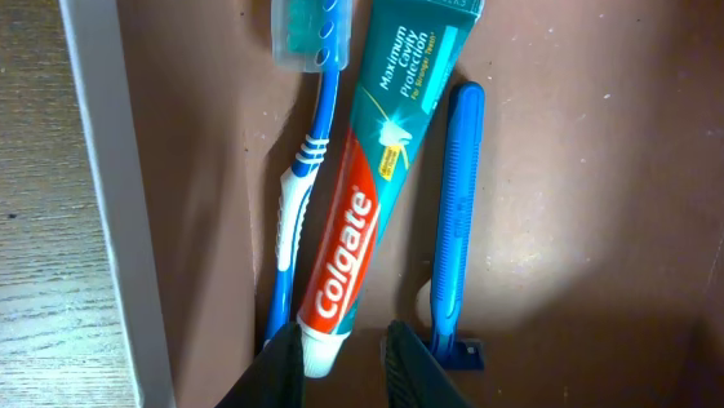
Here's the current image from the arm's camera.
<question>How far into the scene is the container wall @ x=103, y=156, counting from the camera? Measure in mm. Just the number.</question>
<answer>62</answer>
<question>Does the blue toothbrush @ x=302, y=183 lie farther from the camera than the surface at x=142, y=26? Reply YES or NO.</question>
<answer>YES</answer>
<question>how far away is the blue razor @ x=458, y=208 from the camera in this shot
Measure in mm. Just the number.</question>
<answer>148</answer>
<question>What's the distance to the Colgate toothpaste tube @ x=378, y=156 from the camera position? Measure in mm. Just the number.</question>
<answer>139</answer>
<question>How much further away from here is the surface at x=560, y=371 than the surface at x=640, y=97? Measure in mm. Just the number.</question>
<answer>38</answer>
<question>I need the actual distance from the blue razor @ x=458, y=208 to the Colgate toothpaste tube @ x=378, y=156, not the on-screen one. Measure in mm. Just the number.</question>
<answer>35</answer>
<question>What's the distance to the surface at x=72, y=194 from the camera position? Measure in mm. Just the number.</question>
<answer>155</answer>
